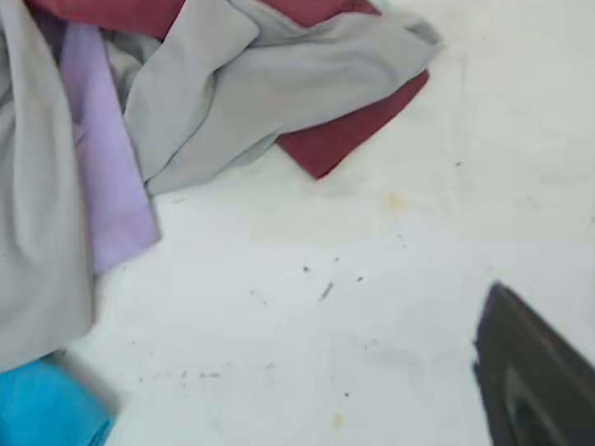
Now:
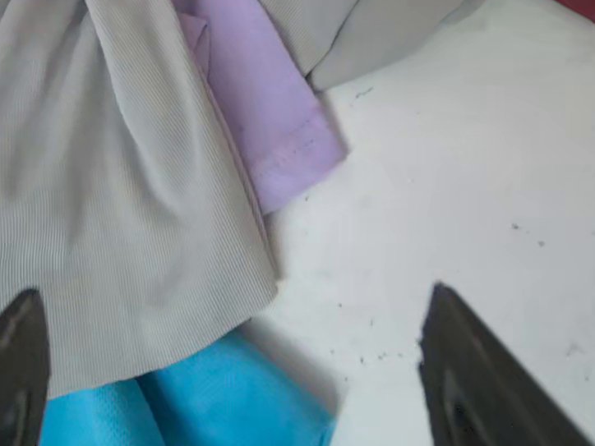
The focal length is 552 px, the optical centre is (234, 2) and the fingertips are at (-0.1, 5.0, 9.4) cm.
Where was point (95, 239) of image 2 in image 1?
out of view
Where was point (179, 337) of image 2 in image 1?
[16, 351]
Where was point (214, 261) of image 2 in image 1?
[54, 299]
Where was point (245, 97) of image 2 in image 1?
[99, 188]
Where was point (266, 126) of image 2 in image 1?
[109, 211]
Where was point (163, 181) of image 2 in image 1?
[29, 234]
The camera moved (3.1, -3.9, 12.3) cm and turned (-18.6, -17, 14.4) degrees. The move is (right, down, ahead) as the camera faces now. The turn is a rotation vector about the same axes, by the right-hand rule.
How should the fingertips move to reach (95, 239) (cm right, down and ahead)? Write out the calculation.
Same point in image 1: out of view, so can't triangulate
Estimated depth ≈ 20.3 cm
Right of the camera ≈ -5.1 cm
Down from the camera ≈ 8.1 cm
From the fingertips = (right, down, depth) - fingertips = (-5.1, 8.1, 20.3) - (-0.1, 5.0, 9.4) = (-5.0, 3.1, 10.9) cm
Between the fingers? no
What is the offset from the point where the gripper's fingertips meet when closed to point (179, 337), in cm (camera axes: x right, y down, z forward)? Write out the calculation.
Same point in image 1: (16, 351)
Lens distortion: small
Corrected for the turn = (16, 351) rotated by (18.6, 17, -14.4) degrees = (262, 143)
Parallax in y = 143 - 337 = -194 px
Pixels from centre = 143 - 2 = 141 px
Depth = (focal length × move down - pixels from centre × move ahead) / parallax = (552 × (-3.9) - 141 × 12.3) / (-194) = (-2152.8 - 1734.3) / (-194) = -3887.1 / (-194) = 20.0 cm
Right of the camera ≈ -2.0 cm
Down from the camera ≈ 11.3 cm
From the fingertips = (right, down, depth) - fingertips = (-2.0, 11.3, 20.0) - (-0.1, 5.0, 9.4) = (-1.9, 6.3, 10.6) cm
Between the fingers? no
